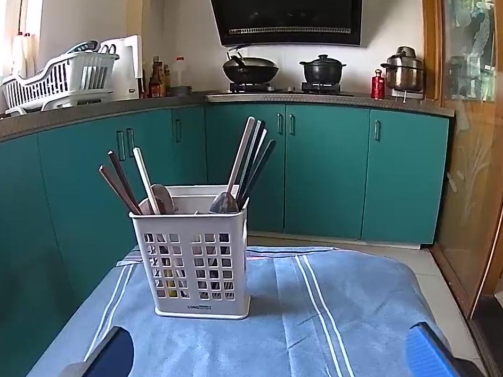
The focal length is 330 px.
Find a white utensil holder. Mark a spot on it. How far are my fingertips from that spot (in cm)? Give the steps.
Where the fingertips would meet: at (275, 325), depth ≈ 12.9 cm
White utensil holder: at (194, 255), depth ≈ 39.3 cm
Ahead = object depth − fingertip depth = 39.3 − 12.9 = 26.4 cm
Right of the fingertips ≈ -9.6 cm
Down from the fingertips ≈ -1.1 cm
Distance = √(ahead² + right² + down²) = √(26.4² + (-9.6)² + (-1.1)²) = 28.1 cm
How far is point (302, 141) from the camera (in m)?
1.578
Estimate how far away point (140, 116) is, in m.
1.029
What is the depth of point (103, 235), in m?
0.903
